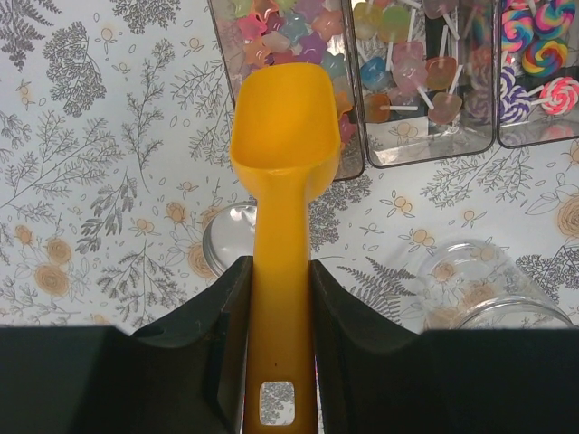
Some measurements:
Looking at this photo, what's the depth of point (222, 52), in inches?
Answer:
approximately 10.5 in
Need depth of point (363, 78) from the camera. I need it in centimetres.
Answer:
approximately 26.1 cm
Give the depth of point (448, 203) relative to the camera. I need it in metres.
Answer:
approximately 0.295 m
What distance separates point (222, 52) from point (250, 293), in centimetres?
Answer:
approximately 21.1 cm
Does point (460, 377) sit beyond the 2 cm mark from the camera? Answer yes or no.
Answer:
yes
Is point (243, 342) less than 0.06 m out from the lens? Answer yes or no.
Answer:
no
